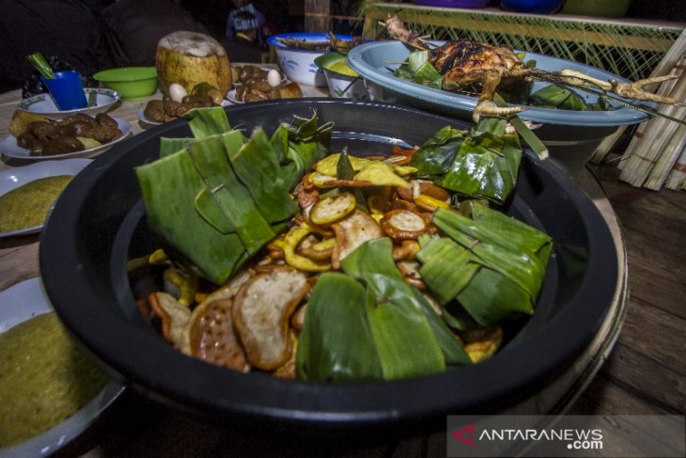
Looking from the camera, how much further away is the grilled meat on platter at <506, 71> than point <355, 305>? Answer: 27.1 centimeters
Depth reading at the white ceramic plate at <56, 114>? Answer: 90.2 centimeters
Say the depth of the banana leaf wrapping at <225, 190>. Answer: 36.0 centimeters
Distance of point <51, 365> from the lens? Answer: 39.6 centimeters
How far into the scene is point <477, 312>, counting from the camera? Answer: 33.3 centimeters
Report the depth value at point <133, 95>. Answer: 108.1 centimeters
